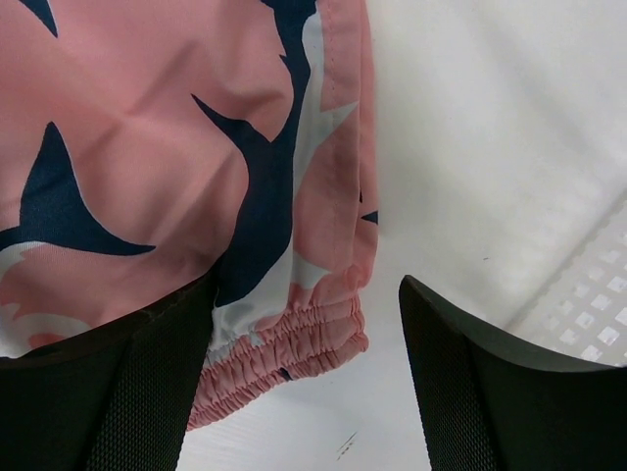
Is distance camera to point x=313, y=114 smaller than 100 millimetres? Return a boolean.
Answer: false
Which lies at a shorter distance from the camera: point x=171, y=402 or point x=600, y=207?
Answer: point x=171, y=402
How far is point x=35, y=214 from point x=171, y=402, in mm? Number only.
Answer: 76
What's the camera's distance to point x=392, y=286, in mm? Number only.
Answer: 179
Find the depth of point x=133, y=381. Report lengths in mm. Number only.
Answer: 84
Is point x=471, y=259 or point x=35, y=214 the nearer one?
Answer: point x=35, y=214
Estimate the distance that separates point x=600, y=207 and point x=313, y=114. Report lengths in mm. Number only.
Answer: 163
